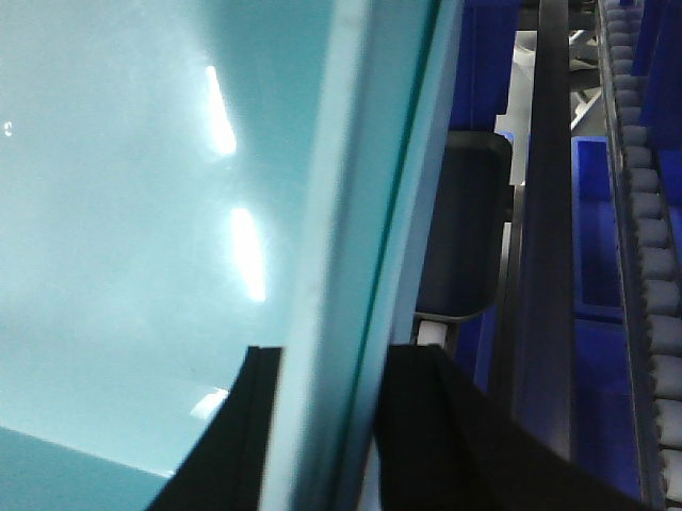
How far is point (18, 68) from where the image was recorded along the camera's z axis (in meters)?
0.210

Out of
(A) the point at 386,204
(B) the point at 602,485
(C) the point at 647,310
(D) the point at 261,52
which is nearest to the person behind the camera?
(B) the point at 602,485

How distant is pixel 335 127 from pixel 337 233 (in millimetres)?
15

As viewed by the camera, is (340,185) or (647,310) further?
(647,310)

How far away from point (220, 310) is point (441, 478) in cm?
14.2

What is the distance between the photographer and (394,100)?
8.7cm

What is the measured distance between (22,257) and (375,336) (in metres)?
0.187

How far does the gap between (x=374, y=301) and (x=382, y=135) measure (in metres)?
0.029

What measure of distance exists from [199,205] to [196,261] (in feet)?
0.068

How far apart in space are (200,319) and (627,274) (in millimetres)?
375

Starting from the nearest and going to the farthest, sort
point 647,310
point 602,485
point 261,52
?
point 602,485, point 261,52, point 647,310

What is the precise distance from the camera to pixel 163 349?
202 millimetres

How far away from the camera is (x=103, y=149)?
206 millimetres

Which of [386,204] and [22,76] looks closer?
[386,204]

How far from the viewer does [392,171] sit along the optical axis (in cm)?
9.3

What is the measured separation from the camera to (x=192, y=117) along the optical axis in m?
0.195

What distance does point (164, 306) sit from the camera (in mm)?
202

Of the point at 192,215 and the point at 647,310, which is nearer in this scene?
the point at 192,215

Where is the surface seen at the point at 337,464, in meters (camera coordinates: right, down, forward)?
(-0.001, 0.037, 0.087)

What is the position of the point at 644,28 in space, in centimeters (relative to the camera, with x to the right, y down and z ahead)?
(30.9, -21.4, 54.1)

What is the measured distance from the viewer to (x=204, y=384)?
201mm

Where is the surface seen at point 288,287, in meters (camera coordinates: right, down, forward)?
(-0.019, 0.018, 0.190)

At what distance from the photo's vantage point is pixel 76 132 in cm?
20.8
